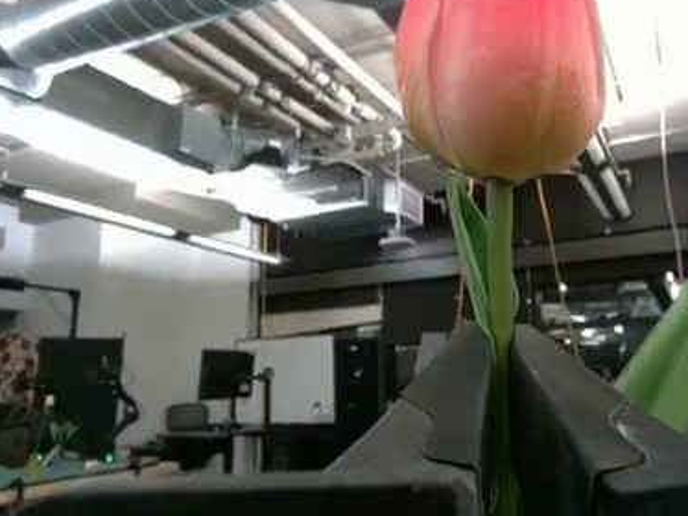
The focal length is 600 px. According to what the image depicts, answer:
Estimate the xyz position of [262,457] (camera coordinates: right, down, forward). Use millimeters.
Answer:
(-694, 1775, 5497)

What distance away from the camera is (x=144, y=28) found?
241.2cm

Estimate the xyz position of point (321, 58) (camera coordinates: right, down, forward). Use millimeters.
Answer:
(-112, -1114, 3371)

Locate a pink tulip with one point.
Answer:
(497, 43)

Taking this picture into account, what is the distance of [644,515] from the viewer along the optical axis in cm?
4.5

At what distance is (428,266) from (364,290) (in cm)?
69.4

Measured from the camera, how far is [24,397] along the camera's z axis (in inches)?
140.80

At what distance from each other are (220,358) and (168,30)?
2.25m

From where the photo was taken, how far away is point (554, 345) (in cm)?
9.1

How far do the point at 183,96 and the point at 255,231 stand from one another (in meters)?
2.11

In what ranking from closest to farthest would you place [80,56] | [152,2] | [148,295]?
[152,2]
[80,56]
[148,295]

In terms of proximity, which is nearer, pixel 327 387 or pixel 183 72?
pixel 183 72

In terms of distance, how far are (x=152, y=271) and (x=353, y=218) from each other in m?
1.73

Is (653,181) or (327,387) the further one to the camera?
(327,387)

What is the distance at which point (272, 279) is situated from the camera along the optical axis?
595.6 cm

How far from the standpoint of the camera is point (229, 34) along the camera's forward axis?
317.5 cm

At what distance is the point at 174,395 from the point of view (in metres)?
5.16

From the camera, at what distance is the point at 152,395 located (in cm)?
502.5
